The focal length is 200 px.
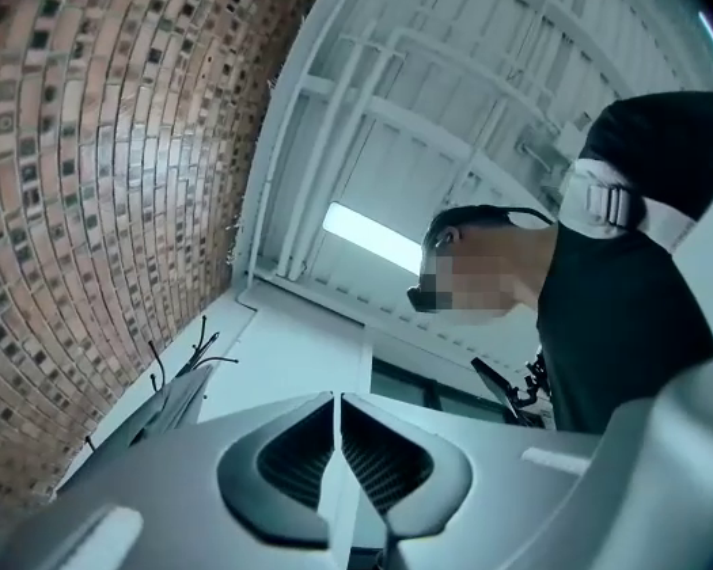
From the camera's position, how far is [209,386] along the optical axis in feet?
3.024

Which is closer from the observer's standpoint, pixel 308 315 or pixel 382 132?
pixel 382 132

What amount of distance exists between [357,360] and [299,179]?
62.27 inches

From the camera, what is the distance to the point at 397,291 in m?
1.999

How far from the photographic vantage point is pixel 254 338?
1332mm

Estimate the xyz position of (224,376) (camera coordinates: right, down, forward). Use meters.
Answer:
(-0.785, 0.547, 1.015)

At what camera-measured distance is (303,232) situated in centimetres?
150.3

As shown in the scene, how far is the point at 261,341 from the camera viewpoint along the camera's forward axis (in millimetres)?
1344

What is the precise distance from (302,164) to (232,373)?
1.634 m

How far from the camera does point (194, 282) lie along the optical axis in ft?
3.488

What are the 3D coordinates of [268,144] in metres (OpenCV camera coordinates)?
(-0.535, -0.896, 1.090)

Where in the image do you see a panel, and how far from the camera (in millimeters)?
(372, 236), 1305 millimeters

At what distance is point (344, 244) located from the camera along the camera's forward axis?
1830 millimetres

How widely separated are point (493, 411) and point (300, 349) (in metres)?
2.794

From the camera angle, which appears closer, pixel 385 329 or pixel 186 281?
pixel 186 281

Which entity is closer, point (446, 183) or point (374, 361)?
point (446, 183)

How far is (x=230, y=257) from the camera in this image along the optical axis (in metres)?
1.406

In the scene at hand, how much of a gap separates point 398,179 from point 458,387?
2.395 meters
